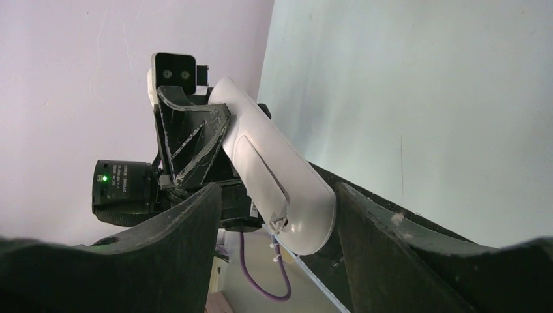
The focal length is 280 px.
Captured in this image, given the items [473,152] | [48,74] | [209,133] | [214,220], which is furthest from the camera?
[48,74]

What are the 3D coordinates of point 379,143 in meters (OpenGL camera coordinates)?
(0.119, 0.016, -0.331)

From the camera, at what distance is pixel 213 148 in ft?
0.62

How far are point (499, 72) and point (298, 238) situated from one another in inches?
8.78

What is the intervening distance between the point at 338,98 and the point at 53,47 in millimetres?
535

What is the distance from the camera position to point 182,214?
99 mm

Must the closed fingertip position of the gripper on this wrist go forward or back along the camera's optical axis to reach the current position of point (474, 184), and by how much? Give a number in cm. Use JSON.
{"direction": "forward", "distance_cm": 8.7}

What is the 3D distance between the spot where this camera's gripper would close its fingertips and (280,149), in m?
0.02

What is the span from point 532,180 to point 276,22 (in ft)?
1.78

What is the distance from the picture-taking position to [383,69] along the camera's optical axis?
0.33 m

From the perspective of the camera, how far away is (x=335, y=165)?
0.40m

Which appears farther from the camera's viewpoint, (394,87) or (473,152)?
(394,87)

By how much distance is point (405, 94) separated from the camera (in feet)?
0.99

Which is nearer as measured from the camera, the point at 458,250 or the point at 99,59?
the point at 458,250

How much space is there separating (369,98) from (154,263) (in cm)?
33.1

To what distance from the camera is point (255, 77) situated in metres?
0.71

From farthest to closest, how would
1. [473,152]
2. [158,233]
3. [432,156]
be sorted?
[432,156] > [473,152] > [158,233]

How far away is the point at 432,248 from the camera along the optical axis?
6.4cm

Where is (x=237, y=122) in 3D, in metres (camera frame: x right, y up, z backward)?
(-0.026, 0.022, -0.177)

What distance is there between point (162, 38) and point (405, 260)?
66.3cm

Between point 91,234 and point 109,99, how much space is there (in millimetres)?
304

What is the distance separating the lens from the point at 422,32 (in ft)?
0.95

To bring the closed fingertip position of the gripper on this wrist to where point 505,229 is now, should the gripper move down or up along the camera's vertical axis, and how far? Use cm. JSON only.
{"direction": "down", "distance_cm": 3.9}

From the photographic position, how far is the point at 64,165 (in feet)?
1.87

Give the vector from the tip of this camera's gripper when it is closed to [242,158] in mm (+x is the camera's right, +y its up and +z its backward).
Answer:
(-22, 16, -21)

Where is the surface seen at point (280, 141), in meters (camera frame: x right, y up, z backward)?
(0.001, 0.009, -0.154)

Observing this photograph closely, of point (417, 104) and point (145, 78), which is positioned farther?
point (145, 78)
